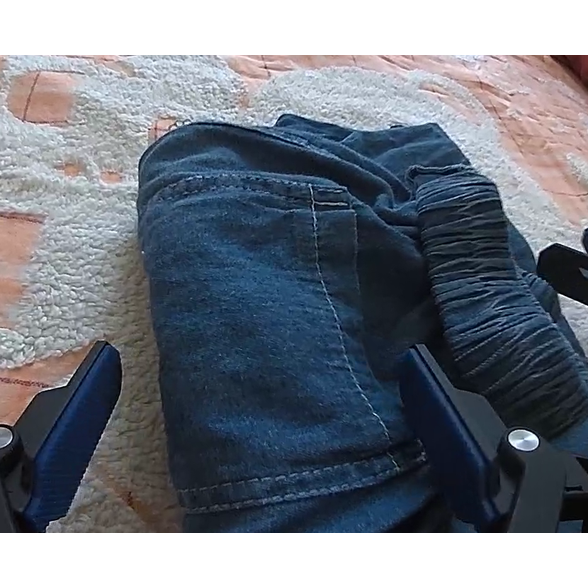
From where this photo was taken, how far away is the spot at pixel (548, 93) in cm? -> 46.7 centimetres
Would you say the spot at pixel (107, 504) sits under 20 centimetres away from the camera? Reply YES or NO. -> YES
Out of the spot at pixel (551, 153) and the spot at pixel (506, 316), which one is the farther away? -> the spot at pixel (551, 153)
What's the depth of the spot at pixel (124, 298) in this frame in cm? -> 15.7 centimetres
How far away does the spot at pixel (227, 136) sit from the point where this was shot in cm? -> 15.8 centimetres
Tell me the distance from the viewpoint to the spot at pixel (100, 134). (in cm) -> 20.4 centimetres
